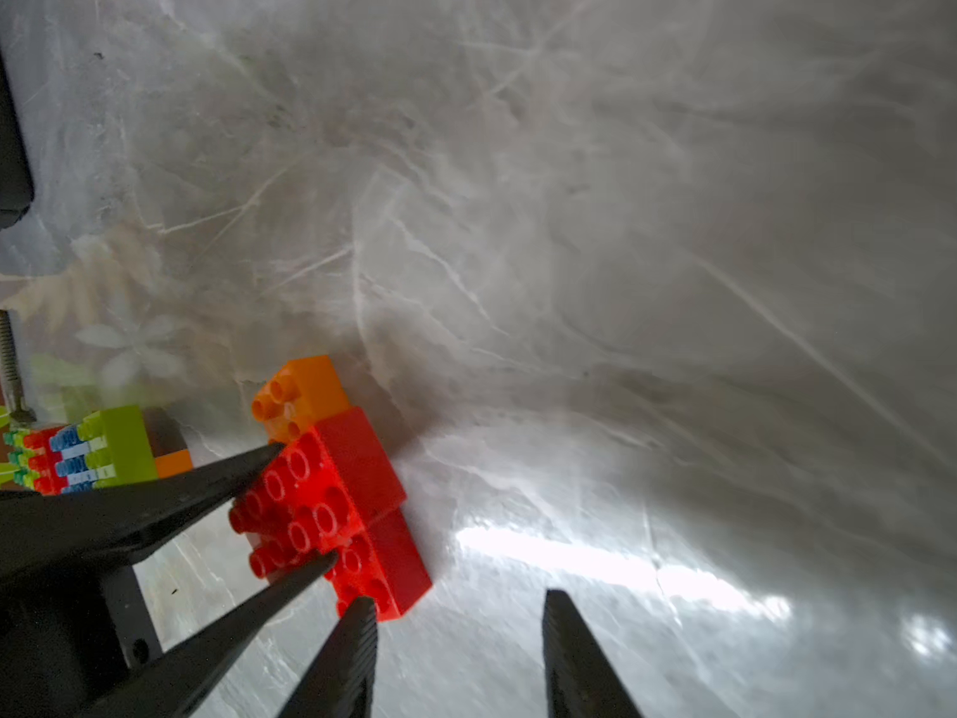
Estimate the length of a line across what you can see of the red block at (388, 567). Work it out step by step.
Physical span ≈ 3.3 cm
Endpoints: (335, 590), (419, 554)
Span in pixels = √((419 - 335)² + (590 - 554)²) = 91 px
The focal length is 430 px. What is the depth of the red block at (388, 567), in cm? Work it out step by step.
Distance from the camera = focal length × physical span / span in pixels = 430 × 3.3 / 91 = 15.6 cm
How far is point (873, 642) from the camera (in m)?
0.093
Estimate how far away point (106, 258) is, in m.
0.289
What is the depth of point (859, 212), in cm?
8.3
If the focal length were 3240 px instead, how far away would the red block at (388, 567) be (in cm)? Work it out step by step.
Distance from the camera = focal length × physical span / span in pixels = 3240 × 3.3 / 91 = 117.5 cm
